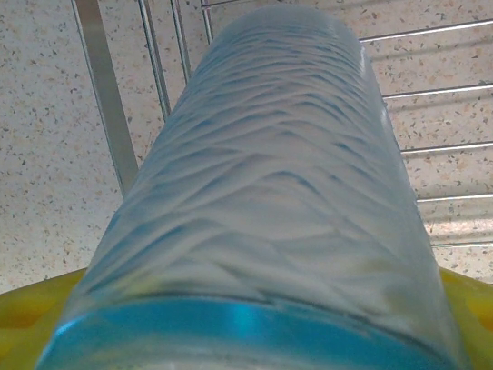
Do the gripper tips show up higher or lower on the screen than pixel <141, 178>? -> lower
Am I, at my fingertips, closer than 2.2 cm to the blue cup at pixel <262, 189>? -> no
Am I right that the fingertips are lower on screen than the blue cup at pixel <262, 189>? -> yes
